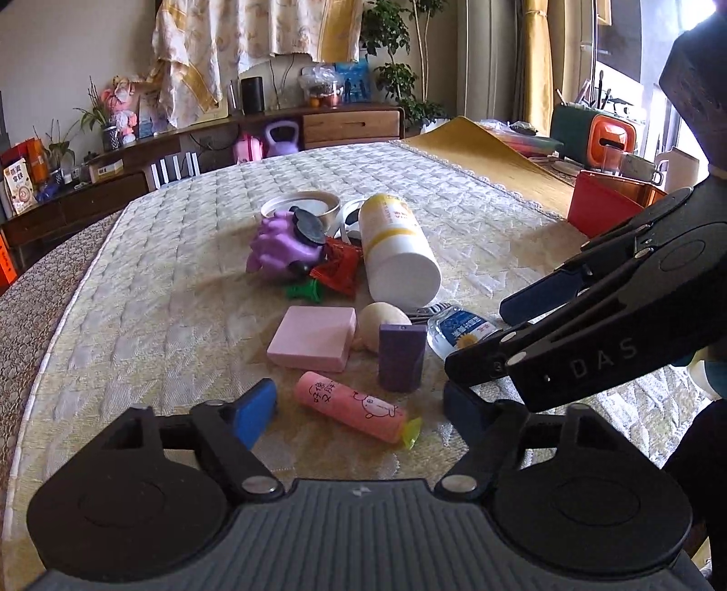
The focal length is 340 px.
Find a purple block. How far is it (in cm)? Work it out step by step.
Position in the image: (402, 343)
Edges: (379, 357), (423, 358)
Size in pixels = √((423 − 379)² + (358 − 357)²) = 44 px
Actual size ≈ 2.1 cm
Distance from the camera = focal length × actual size / size in pixels = 340 × 2.1 / 44 = 16.2 cm
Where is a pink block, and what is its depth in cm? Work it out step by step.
Position in the image: (314, 337)
Edges: (274, 335), (351, 340)
Size in pixels = √((351 − 274)² + (340 − 335)²) = 77 px
Actual size ≈ 4.4 cm
Distance from the camera = focal length × actual size / size in pixels = 340 × 4.4 / 77 = 19.4 cm
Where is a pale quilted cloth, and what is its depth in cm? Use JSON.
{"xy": [167, 325], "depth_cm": 21.2}
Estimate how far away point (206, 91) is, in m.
1.413
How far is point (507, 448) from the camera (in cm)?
7.1
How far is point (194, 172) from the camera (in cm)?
159.4
